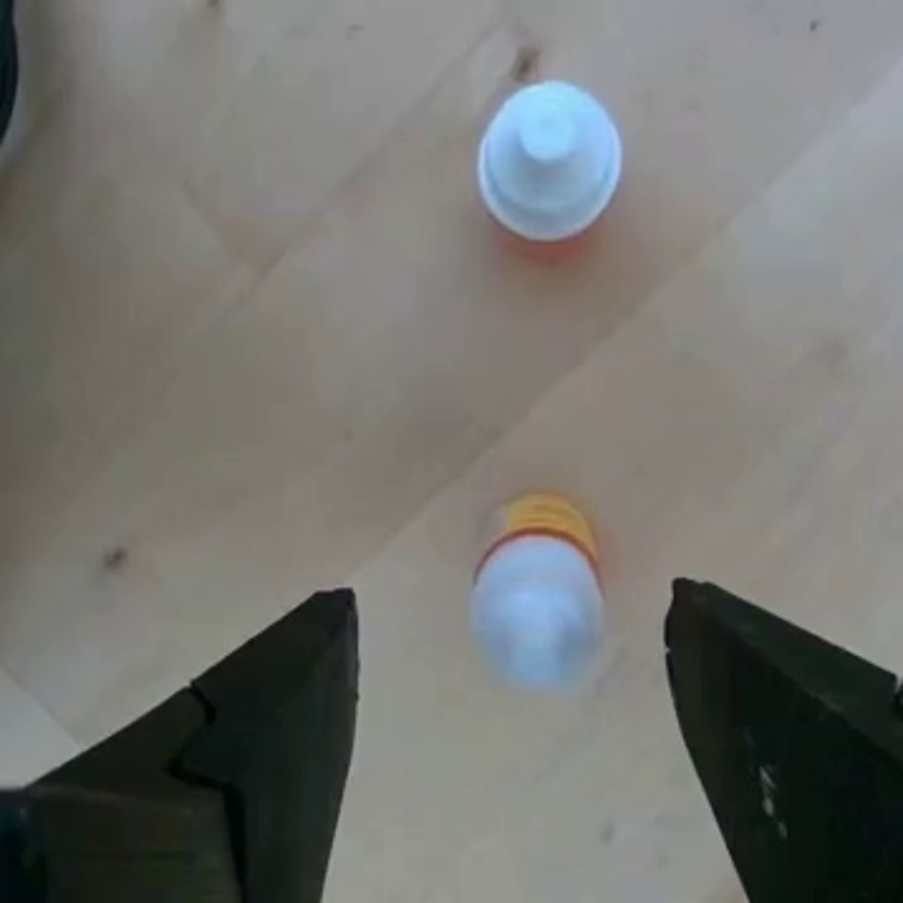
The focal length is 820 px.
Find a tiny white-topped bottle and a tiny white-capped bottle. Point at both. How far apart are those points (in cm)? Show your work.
Tiny white-topped bottle: at (551, 147), depth ≈ 8.5 cm
Tiny white-capped bottle: at (538, 591), depth ≈ 10.3 cm
Offset across the image ≈ 4.9 cm
Depth offset = 10.3 − 8.5 = 1.8 cm
Straight-line distance = √(offset across the image² + depth offset²) = √(4.9² + 1.8²) = 5.2 cm
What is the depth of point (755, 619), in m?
0.091
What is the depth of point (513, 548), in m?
0.112
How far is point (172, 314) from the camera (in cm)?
14.4
